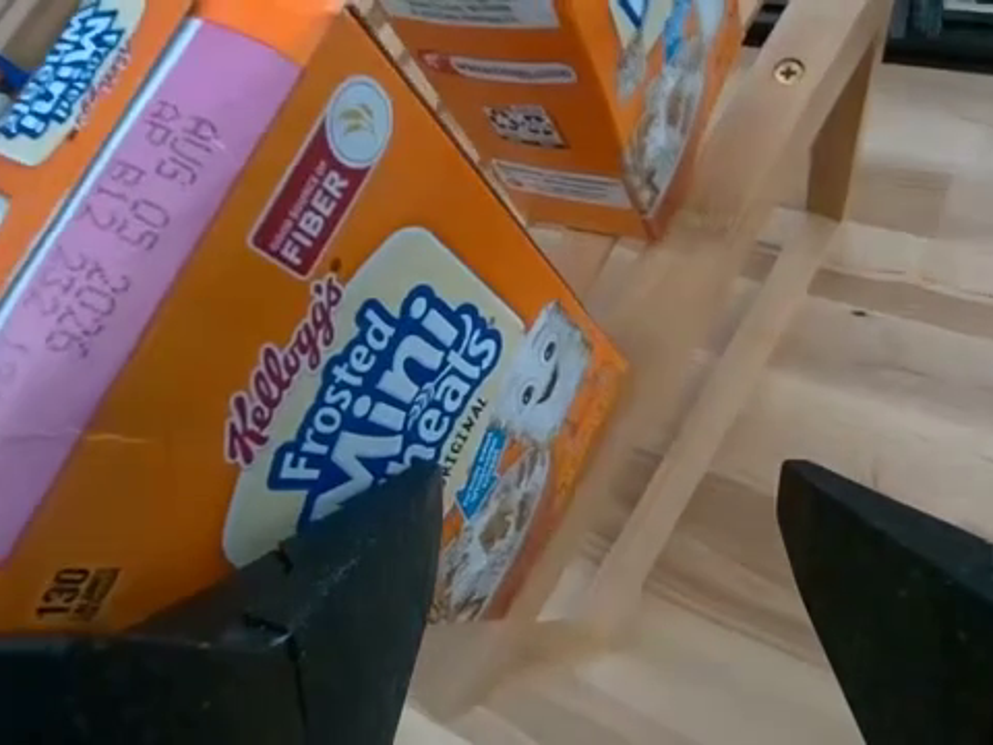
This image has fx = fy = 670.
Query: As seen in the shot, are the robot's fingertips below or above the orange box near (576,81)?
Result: below
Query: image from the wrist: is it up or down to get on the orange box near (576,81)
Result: up
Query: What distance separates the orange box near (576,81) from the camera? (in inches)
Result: 5
